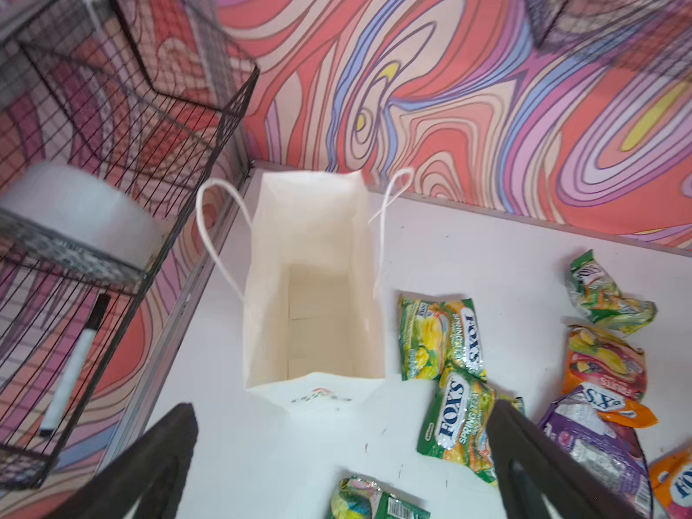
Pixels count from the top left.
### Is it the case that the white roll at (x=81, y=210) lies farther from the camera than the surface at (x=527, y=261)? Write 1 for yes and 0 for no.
0

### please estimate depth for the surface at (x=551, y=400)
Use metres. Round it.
The surface at (x=551, y=400) sits about 0.50 metres away.

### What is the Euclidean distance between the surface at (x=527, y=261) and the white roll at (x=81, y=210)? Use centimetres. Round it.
That's roughly 71 centimetres.

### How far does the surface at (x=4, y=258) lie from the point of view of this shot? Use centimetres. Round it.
About 27 centimetres.

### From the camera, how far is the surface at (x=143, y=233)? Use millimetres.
Roughly 214 millimetres from the viewpoint.

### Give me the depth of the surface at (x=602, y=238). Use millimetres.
Somewhere near 673 millimetres.

